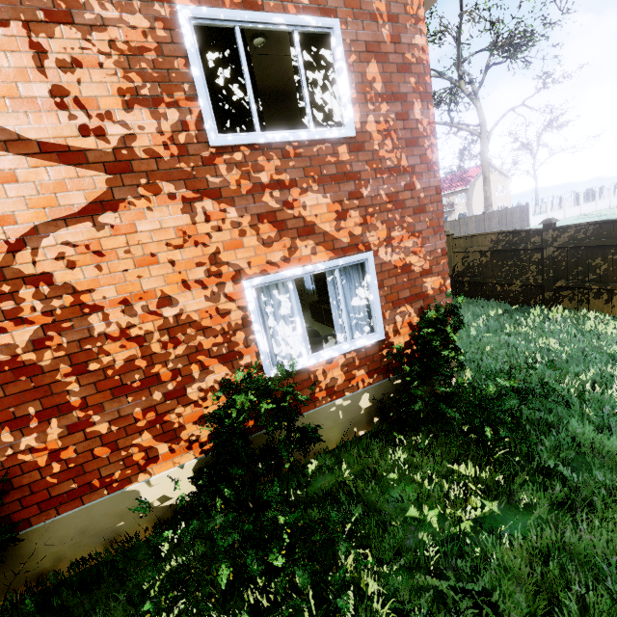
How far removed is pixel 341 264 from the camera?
4.49 m

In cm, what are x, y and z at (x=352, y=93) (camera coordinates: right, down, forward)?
(60, -295, 422)

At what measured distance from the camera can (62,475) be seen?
11.3 ft

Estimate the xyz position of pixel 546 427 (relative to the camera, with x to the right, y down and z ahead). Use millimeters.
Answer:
(3241, 1624, 4207)

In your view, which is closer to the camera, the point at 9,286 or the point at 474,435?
the point at 9,286

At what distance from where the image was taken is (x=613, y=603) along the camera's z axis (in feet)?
7.88

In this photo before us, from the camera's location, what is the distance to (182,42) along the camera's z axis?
3367 mm

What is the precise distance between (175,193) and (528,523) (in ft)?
16.4

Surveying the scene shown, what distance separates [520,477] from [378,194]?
4.11m

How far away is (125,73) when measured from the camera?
321 centimetres

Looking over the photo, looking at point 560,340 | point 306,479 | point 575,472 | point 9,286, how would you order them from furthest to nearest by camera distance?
point 560,340 → point 306,479 → point 575,472 → point 9,286

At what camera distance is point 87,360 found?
3.39 m

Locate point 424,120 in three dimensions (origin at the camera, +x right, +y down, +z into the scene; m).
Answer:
(1.78, -2.89, 4.74)

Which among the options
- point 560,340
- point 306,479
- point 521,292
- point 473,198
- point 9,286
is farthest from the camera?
point 473,198

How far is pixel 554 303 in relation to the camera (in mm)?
8328

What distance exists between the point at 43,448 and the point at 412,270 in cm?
530

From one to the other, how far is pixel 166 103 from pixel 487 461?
18.8 ft

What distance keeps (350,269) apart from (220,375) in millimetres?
2423

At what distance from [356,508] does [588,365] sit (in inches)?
194

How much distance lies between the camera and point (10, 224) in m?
3.00

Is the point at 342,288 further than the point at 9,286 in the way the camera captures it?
Yes

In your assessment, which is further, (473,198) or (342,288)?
(473,198)

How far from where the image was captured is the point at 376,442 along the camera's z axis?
4.69 metres
